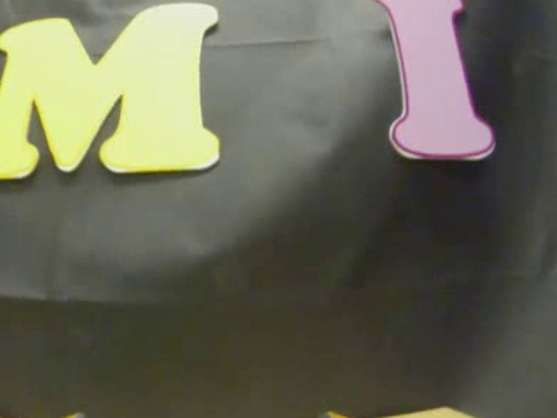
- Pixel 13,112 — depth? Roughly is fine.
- 0.54 metres
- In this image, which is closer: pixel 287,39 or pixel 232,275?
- Pixel 232,275
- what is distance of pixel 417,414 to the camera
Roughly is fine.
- 0.54 metres
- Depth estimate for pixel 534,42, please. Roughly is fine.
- 0.62 metres
